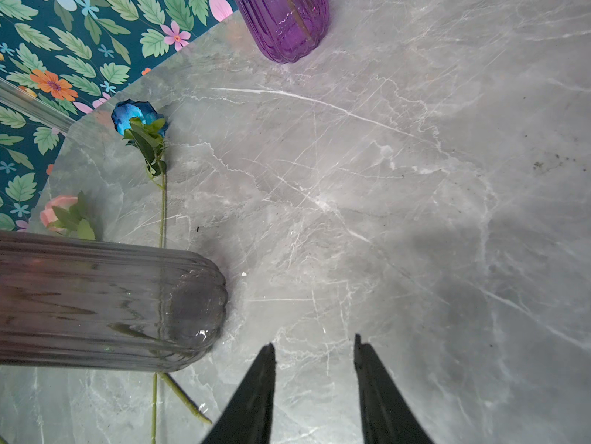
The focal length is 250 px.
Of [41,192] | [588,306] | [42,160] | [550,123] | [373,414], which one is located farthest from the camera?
[42,160]

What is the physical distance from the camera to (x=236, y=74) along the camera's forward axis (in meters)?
0.395

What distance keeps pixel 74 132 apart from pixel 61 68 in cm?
14.3

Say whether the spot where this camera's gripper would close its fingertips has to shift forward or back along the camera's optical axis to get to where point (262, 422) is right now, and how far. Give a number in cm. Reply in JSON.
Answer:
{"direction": "back", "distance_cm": 1.8}

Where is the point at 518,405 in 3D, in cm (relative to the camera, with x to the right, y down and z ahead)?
(12.3, 9.5, 13.1)

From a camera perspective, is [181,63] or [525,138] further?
[181,63]

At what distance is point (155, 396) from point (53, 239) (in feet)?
0.577

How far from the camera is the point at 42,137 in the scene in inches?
29.00

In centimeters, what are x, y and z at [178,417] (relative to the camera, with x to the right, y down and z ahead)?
(-10.7, 16.8, 24.4)

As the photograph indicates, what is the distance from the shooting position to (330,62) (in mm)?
295

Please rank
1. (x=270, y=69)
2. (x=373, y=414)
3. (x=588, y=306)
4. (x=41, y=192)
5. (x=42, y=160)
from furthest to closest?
(x=42, y=160) → (x=41, y=192) → (x=270, y=69) → (x=588, y=306) → (x=373, y=414)

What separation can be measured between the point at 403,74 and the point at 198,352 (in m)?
0.314

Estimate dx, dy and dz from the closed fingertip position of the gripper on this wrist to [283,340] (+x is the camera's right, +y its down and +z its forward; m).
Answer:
(-0.015, 0.046, 0.118)

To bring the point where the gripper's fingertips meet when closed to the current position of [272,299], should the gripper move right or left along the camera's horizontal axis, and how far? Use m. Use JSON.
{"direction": "left", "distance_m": 0.026}

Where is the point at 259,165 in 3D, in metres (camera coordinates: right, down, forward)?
(-0.041, -0.063, 0.299)

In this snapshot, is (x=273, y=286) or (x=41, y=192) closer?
(x=273, y=286)

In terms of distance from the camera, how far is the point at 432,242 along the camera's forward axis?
0.178 meters

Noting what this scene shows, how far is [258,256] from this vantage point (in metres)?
0.256

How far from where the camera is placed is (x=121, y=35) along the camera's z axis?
55.7 cm

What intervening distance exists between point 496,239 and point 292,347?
0.168 metres

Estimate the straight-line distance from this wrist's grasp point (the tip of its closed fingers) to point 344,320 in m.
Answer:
0.106

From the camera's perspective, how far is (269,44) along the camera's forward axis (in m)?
0.323

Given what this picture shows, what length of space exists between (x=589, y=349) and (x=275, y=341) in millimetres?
199

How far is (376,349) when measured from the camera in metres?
0.176

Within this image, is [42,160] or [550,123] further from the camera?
[42,160]

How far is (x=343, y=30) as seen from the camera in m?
0.302

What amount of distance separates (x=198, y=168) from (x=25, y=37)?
1.887ft
